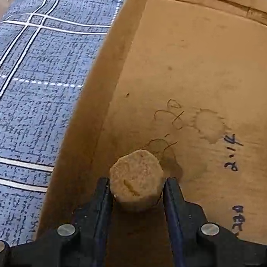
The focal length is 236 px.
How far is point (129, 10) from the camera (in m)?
0.193
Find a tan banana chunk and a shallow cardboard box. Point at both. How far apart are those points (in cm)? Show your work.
Tan banana chunk: pixel (135, 180), depth ≈ 10.5 cm
Shallow cardboard box: pixel (216, 48), depth ≈ 21.3 cm
Gap in the image plane ≈ 12.5 cm
Depth gap = 21.3 - 10.5 = 10.8 cm
Total distance = √(gap in the image plane² + depth gap²) = √(12.5² + 10.8²) = 16.5 cm
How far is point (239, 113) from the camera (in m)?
0.169
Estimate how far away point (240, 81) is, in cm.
19.0
